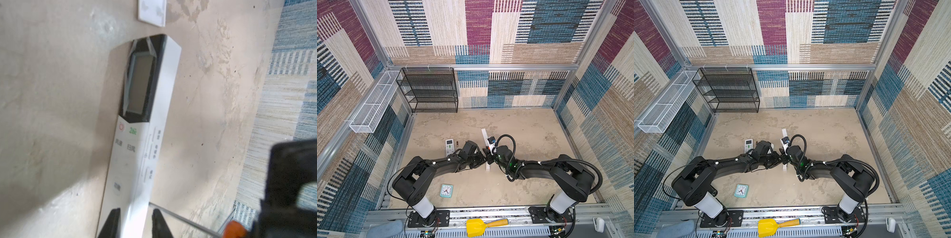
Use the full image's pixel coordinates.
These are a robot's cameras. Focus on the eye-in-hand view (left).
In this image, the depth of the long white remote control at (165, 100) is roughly 10.8 cm.
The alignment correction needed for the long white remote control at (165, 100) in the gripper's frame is 2.2 cm to the right and 5.4 cm up.
